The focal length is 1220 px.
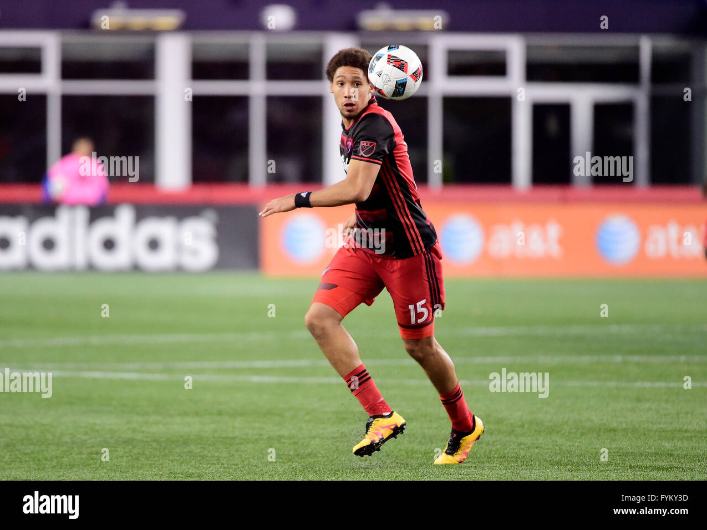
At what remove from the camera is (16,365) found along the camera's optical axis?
1128 cm

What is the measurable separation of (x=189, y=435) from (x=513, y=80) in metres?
26.4

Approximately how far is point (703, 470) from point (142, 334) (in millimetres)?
8304

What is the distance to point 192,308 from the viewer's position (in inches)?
663

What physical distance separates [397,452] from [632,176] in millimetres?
28639

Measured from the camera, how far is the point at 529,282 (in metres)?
21.5

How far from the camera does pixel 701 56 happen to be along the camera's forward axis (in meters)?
33.3

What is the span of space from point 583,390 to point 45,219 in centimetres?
1427

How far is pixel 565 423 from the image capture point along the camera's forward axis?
8.54 m

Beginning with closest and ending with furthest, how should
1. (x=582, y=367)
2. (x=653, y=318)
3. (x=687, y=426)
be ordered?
(x=687, y=426)
(x=582, y=367)
(x=653, y=318)

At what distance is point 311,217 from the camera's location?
21.7m

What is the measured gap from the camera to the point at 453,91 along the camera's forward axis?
3337cm

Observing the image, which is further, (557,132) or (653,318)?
(557,132)

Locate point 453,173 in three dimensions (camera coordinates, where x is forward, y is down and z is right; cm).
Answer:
(3456, -260, 285)

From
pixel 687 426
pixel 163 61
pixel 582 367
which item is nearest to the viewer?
pixel 687 426

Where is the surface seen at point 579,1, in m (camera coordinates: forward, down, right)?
(32.80, -7.09, 6.08)

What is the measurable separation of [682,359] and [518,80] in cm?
2213

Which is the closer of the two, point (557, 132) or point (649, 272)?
point (649, 272)

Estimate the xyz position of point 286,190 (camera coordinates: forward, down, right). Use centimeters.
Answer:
(2406, -147, -131)

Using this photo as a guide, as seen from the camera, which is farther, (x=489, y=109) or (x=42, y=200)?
(x=489, y=109)

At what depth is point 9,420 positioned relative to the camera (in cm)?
866

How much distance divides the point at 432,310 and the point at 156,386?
386cm

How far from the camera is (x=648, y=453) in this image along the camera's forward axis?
7364mm
